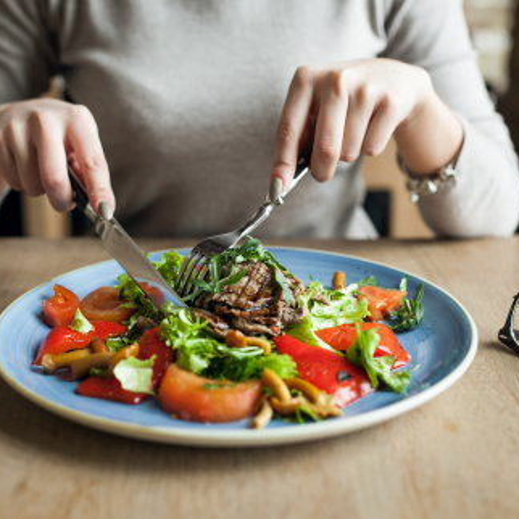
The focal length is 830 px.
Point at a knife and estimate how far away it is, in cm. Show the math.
Location: (124, 247)
Edges: (68, 166), (184, 307)
Size in pixels = sqrt((184 - 68)**2 + (307 - 166)**2) = 183 px
Physical size ~ 11.4 cm
Depth = focal length * physical size / size in pixels = 830 * 11.4 / 183 = 51.7 cm
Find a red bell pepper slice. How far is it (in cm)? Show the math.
Location: (326, 371)
Edges: (274, 339), (368, 394)
Size in pixels = sqrt((368 - 274)**2 + (394 - 339)**2) = 109 px
Physical size ~ 5.8 cm
Depth = focal length * physical size / size in pixels = 830 * 5.8 / 109 = 44.2 cm
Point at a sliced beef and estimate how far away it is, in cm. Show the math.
Location: (255, 302)
Edges: (197, 307), (303, 290)
Size in pixels = sqrt((303 - 197)**2 + (307 - 290)**2) = 107 px
Physical size ~ 6.6 cm
Depth = focal length * physical size / size in pixels = 830 * 6.6 / 107 = 51.2 cm
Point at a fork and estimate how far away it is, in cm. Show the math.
Location: (236, 236)
Edges: (174, 289), (313, 145)
Size in pixels = sqrt((313 - 174)**2 + (289 - 145)**2) = 200 px
Physical size ~ 13.1 cm
Depth = focal length * physical size / size in pixels = 830 * 13.1 / 200 = 54.4 cm
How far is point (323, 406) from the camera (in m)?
0.42
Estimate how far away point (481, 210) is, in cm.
71.9
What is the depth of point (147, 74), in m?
0.74
